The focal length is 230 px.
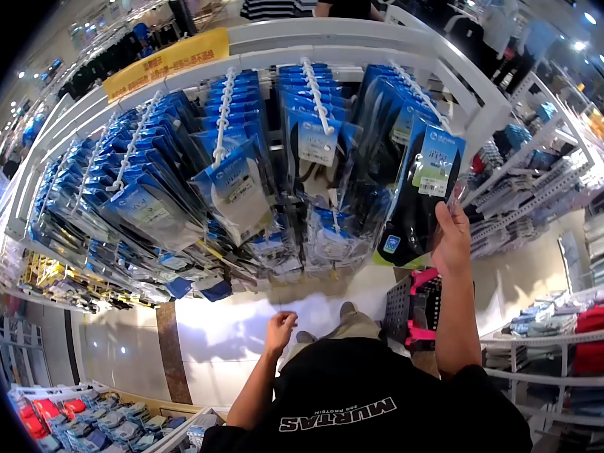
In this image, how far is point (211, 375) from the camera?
1.375m

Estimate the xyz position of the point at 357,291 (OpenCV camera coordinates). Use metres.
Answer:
(0.405, 0.475, 1.611)

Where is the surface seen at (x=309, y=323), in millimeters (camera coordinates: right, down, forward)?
(39, 656, 1480)

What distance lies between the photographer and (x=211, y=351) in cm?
143.8

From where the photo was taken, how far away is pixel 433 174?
0.276 meters

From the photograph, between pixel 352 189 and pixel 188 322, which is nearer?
pixel 352 189

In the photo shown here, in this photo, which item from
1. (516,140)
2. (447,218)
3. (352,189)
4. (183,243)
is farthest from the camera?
(516,140)

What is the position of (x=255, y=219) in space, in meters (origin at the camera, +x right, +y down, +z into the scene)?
(-0.089, -0.014, 0.434)

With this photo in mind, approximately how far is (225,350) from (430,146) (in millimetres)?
1702

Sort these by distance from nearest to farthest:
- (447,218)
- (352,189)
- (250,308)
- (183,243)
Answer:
(447,218) < (183,243) < (352,189) < (250,308)

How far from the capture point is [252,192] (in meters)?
0.361

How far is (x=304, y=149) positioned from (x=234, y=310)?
4.938ft

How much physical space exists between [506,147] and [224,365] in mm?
2314

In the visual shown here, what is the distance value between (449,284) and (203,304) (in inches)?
65.86

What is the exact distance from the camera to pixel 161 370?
1.426m

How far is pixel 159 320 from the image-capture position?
1590 millimetres

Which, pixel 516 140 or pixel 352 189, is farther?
pixel 516 140

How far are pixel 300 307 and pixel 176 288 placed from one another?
0.938m

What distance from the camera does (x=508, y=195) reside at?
3.126ft

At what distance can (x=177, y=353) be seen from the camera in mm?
1473

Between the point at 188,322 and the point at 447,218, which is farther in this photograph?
the point at 188,322

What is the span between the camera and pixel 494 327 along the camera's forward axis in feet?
4.848

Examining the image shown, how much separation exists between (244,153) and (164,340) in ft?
6.410
